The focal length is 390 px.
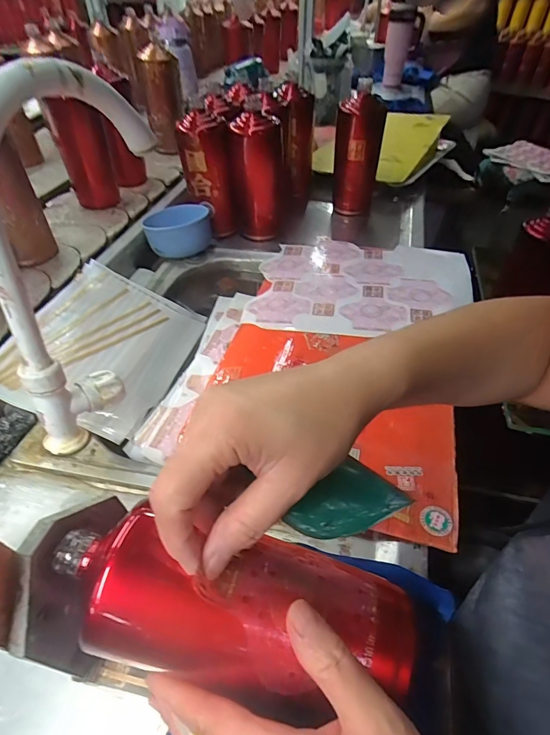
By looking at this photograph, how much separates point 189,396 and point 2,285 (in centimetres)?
22.6

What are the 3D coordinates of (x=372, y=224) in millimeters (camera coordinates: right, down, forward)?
(187, -264, 774)

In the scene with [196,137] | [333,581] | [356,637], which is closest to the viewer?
[356,637]

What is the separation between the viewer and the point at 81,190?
70.2 cm

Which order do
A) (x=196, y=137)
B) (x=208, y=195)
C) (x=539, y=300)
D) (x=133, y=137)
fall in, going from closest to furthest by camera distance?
(x=539, y=300) → (x=133, y=137) → (x=196, y=137) → (x=208, y=195)

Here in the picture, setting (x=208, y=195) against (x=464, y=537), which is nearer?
(x=464, y=537)

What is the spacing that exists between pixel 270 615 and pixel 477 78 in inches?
75.29

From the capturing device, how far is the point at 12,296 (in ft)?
1.013

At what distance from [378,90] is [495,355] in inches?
53.15

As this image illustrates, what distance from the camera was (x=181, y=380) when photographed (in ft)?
1.648

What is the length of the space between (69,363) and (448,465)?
43.0 cm

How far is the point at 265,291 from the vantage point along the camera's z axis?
0.595 metres

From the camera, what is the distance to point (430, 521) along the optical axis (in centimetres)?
32.0

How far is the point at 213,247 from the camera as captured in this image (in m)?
0.690

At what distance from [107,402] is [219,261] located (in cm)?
35.2

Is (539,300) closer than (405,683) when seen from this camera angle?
No

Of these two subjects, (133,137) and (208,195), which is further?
(208,195)

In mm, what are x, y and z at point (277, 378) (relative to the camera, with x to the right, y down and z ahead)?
(2, 7, 194)

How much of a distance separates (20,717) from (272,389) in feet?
0.953

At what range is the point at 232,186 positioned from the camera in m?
0.663

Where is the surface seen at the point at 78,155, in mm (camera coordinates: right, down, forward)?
(-307, -325, 667)

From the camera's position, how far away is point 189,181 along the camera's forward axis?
662mm

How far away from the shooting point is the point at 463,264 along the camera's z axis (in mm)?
621
